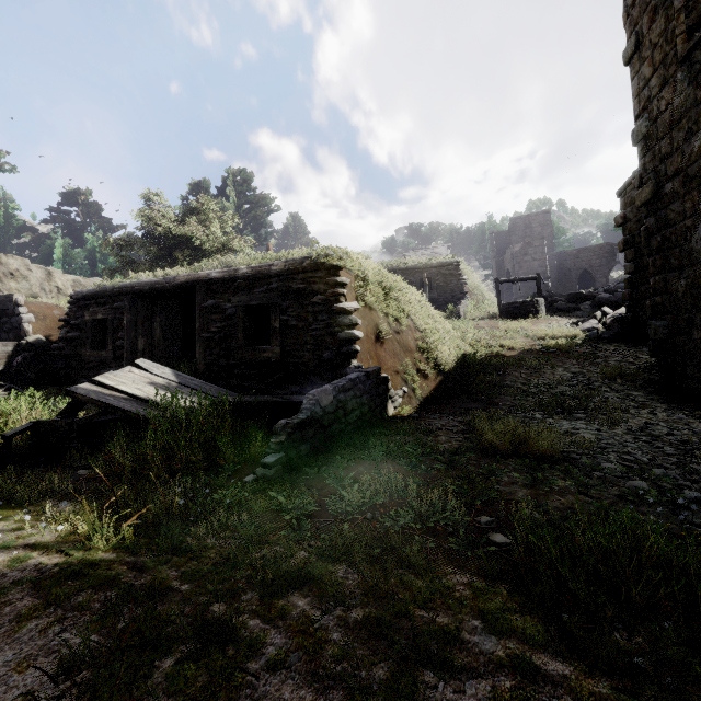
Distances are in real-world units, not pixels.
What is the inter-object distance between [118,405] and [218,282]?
12.0 feet

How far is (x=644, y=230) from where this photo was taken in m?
7.56

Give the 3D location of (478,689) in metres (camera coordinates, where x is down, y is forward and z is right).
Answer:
(1.36, 1.40, 0.51)

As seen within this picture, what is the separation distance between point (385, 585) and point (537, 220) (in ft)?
145

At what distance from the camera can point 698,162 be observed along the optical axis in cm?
571

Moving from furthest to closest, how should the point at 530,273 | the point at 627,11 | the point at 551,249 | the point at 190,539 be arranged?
the point at 551,249 > the point at 530,273 > the point at 627,11 > the point at 190,539

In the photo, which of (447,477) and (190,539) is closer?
(190,539)

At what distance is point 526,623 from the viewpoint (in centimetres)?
177

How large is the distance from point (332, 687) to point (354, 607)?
0.45 meters

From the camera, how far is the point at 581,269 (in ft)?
125

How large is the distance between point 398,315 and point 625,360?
264 inches

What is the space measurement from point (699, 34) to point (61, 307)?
1655 cm

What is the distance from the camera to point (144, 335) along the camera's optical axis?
29.9 ft

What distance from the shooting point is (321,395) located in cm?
444

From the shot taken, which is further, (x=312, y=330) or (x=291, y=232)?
(x=291, y=232)

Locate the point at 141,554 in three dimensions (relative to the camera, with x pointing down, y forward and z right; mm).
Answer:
(1363, 2338, -1392)

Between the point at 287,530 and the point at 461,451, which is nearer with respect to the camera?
the point at 287,530

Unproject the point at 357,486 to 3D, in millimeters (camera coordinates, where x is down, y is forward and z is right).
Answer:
(1297, 3334, 68)

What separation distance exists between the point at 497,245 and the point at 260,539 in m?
48.7

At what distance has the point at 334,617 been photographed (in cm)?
179

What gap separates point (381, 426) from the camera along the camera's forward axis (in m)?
5.55

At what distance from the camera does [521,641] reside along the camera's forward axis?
1.65 m

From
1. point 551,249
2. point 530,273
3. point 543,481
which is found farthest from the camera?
point 551,249
